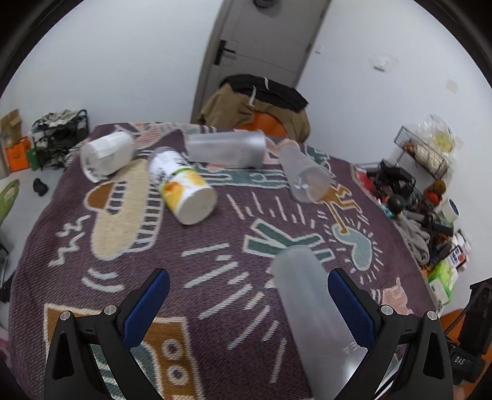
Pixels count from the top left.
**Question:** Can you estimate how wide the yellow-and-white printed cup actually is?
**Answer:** 5.9 cm

